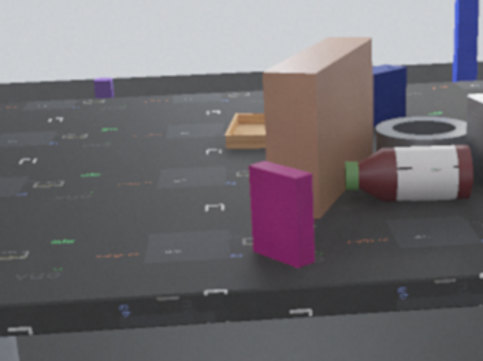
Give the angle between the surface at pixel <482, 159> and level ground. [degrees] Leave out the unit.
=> 90
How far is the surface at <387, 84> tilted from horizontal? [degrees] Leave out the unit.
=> 90
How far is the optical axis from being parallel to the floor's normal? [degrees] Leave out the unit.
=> 74
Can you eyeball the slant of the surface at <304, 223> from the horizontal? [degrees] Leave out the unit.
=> 90
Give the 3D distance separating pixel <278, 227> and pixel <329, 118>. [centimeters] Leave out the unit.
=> 17.7
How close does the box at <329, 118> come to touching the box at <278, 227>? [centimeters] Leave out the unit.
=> 8.5
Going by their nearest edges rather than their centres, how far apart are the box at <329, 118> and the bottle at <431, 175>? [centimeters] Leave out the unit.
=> 0.6
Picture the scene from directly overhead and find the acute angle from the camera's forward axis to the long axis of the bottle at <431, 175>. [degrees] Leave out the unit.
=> 87
